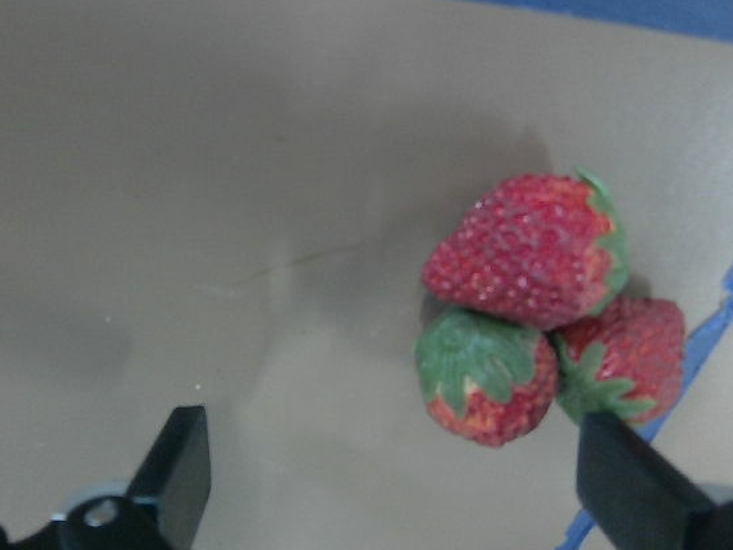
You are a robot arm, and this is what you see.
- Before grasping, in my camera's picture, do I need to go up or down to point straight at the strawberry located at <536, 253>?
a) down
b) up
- b)
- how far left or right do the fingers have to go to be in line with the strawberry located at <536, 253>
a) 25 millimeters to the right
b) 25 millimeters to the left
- a)
